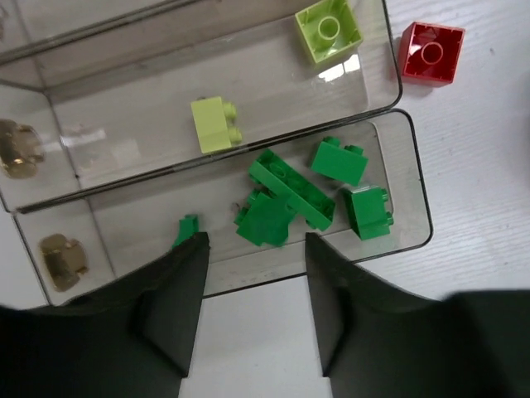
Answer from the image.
**For alignment with the green lego at 214,115, what lateral step should the arm take in metres? Number only. Count left as positive.**
+0.026

**Along the approach axis only, how far from the fingertips to the green lego at 214,115 in metres? Number only.**
0.084

